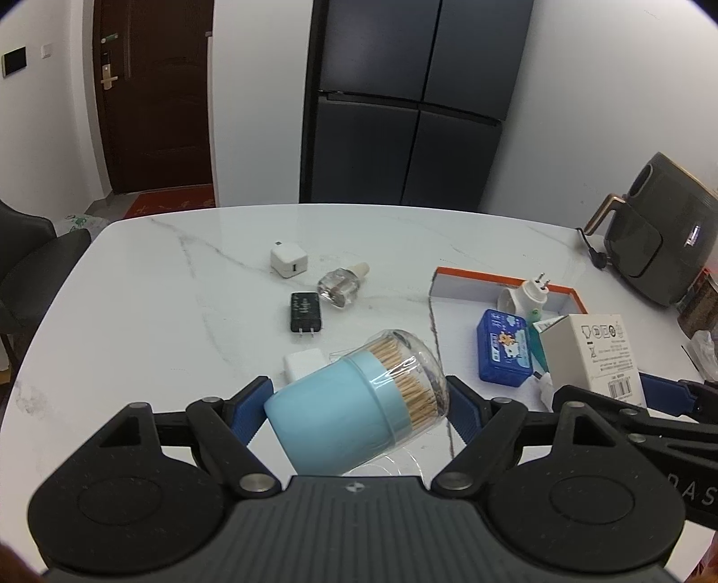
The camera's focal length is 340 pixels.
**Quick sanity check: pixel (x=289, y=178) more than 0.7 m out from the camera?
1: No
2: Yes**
2

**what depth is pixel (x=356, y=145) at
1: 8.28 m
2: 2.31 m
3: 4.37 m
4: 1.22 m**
4

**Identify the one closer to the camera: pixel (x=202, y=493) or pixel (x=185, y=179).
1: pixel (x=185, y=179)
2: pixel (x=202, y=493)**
2

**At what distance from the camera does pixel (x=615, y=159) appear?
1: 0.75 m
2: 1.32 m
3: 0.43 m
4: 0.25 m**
1

